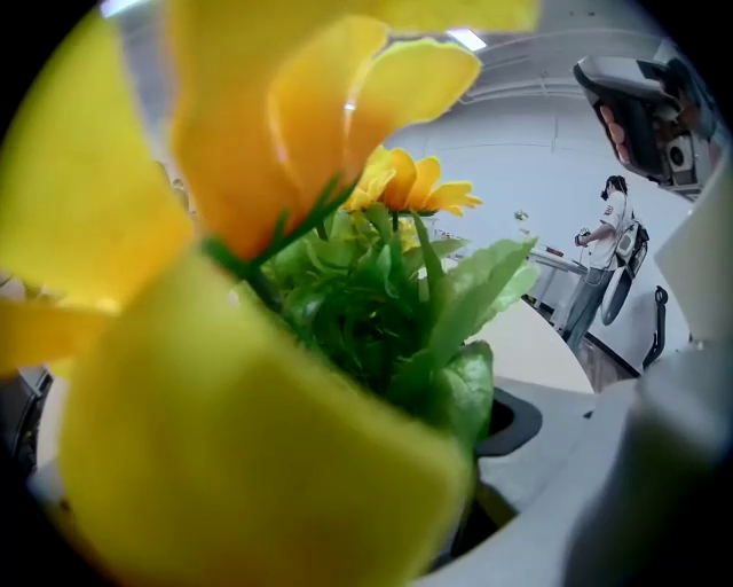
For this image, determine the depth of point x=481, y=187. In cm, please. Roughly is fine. Roughly 243 centimetres.
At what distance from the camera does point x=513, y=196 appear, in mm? Roughly 2006 millimetres.
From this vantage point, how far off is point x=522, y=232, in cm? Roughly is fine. Roughly 202 centimetres.
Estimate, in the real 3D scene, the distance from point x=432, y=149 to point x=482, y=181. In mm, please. Roughly 1523 millimetres.
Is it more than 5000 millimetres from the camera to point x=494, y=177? No.
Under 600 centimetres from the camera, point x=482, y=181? Yes.
